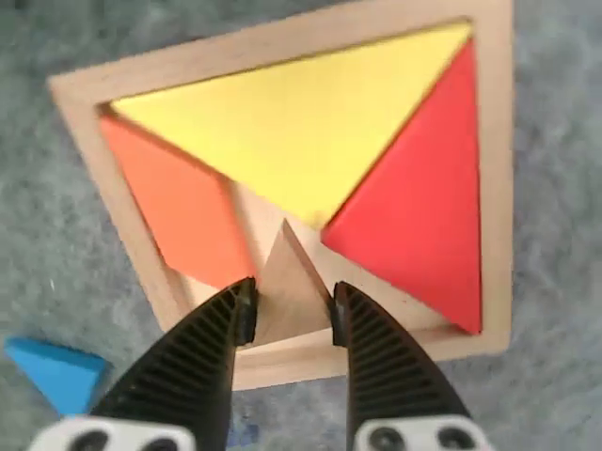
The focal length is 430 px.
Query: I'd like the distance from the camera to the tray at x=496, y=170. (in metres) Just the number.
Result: 0.132
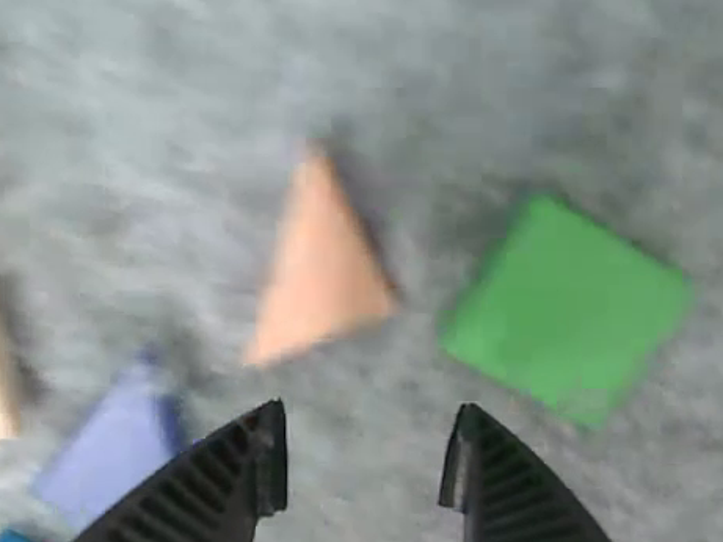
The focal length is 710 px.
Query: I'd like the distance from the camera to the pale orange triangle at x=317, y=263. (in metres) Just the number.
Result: 0.136
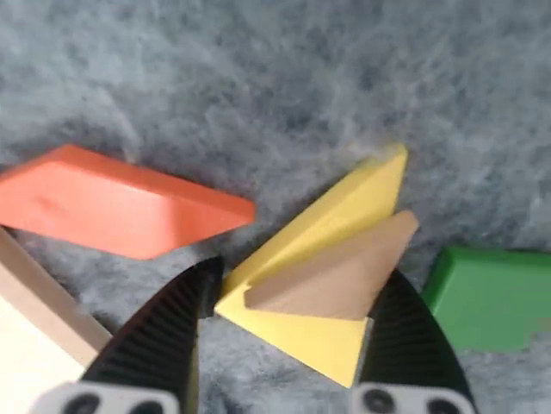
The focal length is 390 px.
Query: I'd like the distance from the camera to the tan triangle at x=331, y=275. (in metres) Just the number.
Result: 0.101
